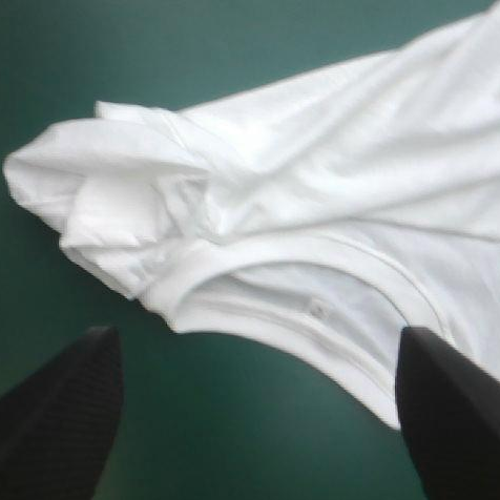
How much do the fingers need to go left or right to get in line with the neckline at (325, 251) in cm?
Answer:
right by 4.3 centimetres
Approach-axis distance from fingertips to the neckline at (325, 251), please. Report lengths in cm.
Answer:
approximately 20.3 centimetres
